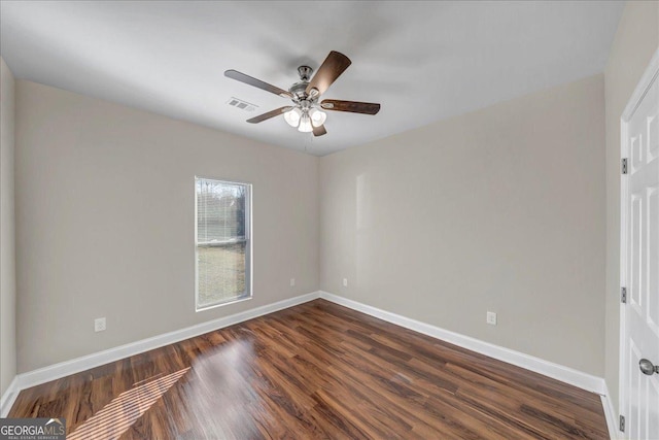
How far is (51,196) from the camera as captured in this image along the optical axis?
220cm

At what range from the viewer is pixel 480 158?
261 centimetres

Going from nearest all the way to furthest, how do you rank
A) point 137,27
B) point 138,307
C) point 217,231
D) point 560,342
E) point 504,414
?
1. point 137,27
2. point 504,414
3. point 560,342
4. point 138,307
5. point 217,231

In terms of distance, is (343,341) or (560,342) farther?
(343,341)

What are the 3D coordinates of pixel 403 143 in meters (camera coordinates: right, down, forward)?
(0.97, -1.01, 3.29)

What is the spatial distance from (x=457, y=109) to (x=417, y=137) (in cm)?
58

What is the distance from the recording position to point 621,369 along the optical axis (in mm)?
1495

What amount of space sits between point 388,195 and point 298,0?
98.0 inches

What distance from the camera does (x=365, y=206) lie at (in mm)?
3762

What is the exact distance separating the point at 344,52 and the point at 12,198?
285cm

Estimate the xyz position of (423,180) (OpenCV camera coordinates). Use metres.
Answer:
(1.17, -0.49, 3.09)

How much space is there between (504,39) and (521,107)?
39.4 inches

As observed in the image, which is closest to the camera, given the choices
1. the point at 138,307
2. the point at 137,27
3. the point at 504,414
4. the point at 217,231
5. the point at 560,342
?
the point at 137,27

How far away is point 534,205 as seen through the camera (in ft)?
7.47

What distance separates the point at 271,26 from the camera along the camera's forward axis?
4.93 ft

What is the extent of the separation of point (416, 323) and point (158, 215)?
10.9ft

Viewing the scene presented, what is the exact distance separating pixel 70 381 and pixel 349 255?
3.28 m

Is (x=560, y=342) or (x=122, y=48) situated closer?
(x=122, y=48)

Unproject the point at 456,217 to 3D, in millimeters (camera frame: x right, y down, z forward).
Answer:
(1428, -23, 2795)

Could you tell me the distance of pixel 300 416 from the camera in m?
1.79

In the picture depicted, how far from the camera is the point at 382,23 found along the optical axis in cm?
147

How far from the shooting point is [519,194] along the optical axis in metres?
2.36

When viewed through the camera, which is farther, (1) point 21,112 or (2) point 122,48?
(1) point 21,112
